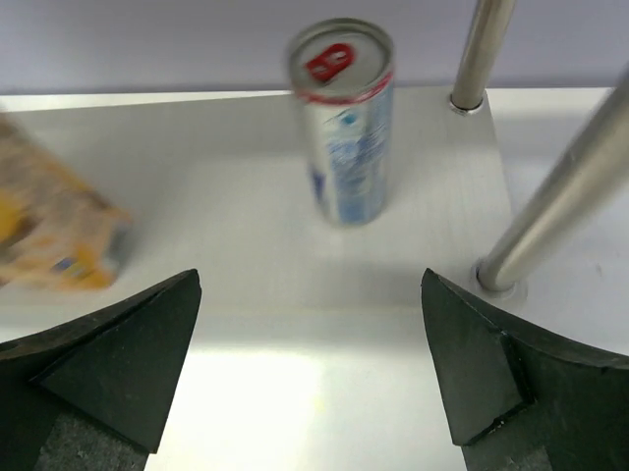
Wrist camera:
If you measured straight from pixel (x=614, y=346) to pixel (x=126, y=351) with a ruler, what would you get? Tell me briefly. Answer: The segment joining pixel (x=614, y=346) and pixel (x=126, y=351) has a length of 335 mm.
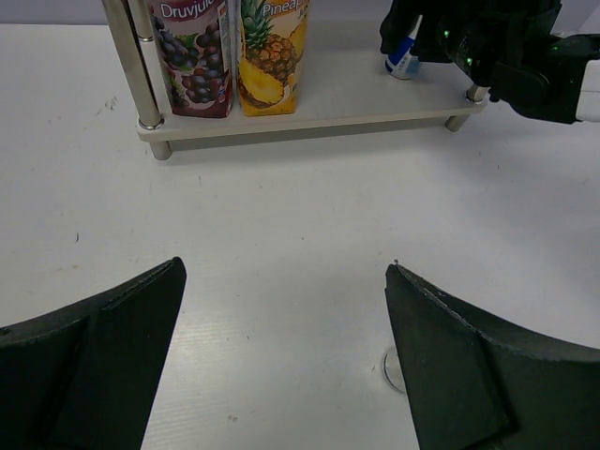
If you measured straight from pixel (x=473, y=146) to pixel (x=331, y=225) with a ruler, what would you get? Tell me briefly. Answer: The segment joining pixel (x=473, y=146) and pixel (x=331, y=225) has a length of 283 mm.
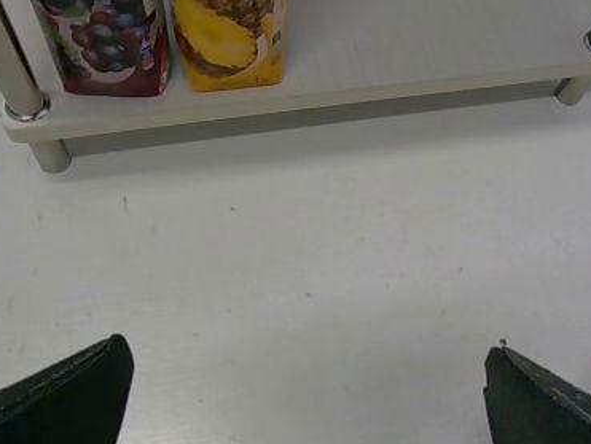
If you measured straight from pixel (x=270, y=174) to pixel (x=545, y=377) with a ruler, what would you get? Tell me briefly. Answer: The segment joining pixel (x=270, y=174) and pixel (x=545, y=377) has a length of 413 mm.
